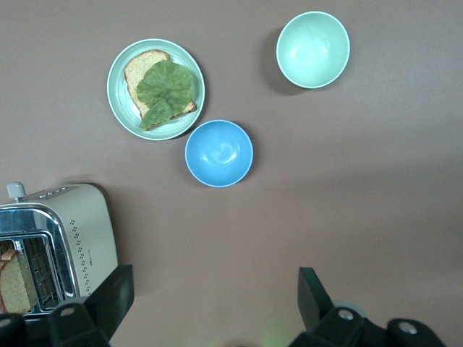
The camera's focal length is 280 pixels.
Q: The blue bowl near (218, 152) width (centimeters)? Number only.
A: 13.8
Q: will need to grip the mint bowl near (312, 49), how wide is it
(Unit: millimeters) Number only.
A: 138
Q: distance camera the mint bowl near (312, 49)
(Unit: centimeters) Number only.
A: 55.4
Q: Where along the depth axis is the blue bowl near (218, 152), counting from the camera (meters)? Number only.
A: 0.600
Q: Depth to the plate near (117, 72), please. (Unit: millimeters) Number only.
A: 568
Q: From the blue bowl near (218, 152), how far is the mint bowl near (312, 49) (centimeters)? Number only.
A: 28.0
